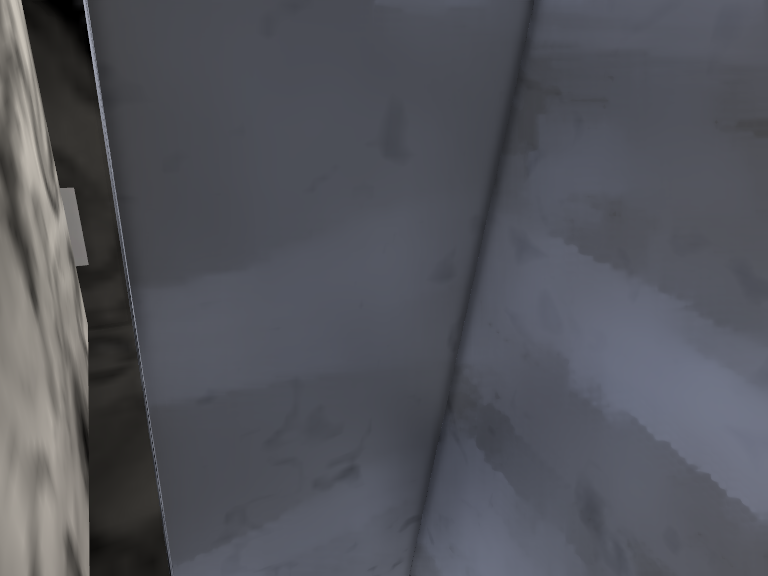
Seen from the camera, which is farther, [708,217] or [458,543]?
[458,543]

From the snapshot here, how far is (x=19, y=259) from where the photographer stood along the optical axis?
0.06 meters

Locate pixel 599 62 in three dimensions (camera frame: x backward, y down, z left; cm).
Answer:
(-16.2, -7.4, -7.1)

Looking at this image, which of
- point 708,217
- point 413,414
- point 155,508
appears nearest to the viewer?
point 155,508

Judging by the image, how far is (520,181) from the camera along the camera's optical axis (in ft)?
0.66

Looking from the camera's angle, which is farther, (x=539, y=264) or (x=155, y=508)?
(x=539, y=264)

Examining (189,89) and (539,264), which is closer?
(189,89)

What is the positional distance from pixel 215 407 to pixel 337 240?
0.09 metres

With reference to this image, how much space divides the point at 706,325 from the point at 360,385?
5.66 inches

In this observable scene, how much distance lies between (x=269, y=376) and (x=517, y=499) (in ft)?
0.42

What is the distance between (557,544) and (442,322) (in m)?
0.11

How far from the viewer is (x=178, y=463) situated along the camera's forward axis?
206 mm

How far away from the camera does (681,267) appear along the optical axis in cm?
14.7

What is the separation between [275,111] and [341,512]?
0.22m

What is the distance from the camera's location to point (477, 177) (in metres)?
0.21

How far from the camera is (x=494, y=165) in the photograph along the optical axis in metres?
0.21

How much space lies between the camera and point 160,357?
180mm

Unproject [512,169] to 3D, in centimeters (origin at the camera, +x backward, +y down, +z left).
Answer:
(-20.4, -4.9, -5.3)

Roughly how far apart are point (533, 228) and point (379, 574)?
0.26 metres

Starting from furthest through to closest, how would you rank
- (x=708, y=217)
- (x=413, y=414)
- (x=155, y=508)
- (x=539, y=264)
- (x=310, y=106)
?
(x=413, y=414)
(x=539, y=264)
(x=310, y=106)
(x=708, y=217)
(x=155, y=508)

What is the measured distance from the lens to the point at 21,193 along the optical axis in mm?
71

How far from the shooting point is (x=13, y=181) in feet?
0.22

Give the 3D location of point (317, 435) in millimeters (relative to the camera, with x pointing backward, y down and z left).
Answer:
(-237, 71, 32)
